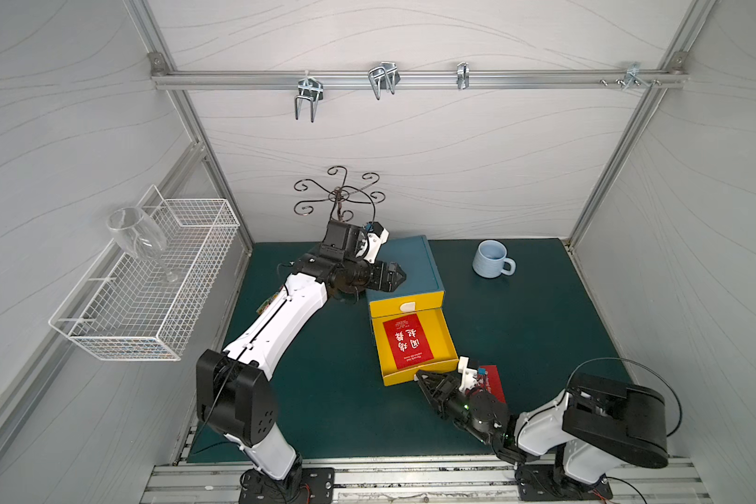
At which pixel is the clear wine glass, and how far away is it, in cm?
(139, 235), 67.3 cm
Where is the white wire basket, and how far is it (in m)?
(129, 305), 0.673 m
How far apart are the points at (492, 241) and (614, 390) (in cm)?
70.2
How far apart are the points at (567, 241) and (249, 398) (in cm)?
119.9
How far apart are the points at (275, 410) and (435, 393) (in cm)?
35.5
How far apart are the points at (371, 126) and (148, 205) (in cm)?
56.9
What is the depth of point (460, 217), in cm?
121.0
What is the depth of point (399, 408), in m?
0.861
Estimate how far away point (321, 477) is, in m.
0.758
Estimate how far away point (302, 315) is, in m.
0.542
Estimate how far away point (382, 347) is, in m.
0.893
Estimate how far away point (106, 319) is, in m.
0.620
